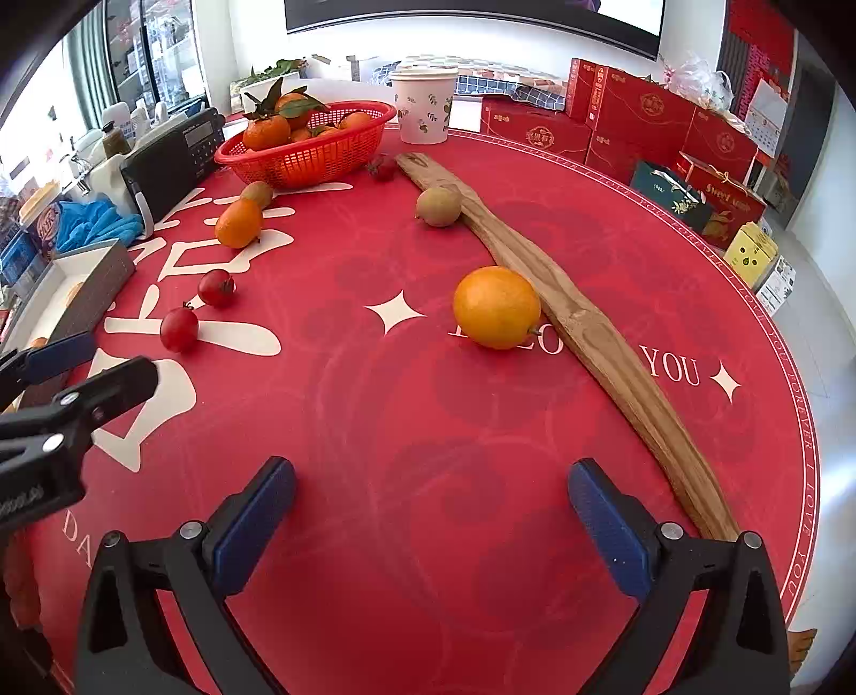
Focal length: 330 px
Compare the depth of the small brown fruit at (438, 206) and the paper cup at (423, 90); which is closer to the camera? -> It looks like the small brown fruit is nearer.
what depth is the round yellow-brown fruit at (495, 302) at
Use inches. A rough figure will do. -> It's roughly 5 in from the lens.
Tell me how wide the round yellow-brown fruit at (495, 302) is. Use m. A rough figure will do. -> roughly 0.03 m
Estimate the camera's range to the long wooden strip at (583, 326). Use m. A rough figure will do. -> The depth is 0.14 m.
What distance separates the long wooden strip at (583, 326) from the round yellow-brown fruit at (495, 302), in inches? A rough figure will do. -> roughly 2 in
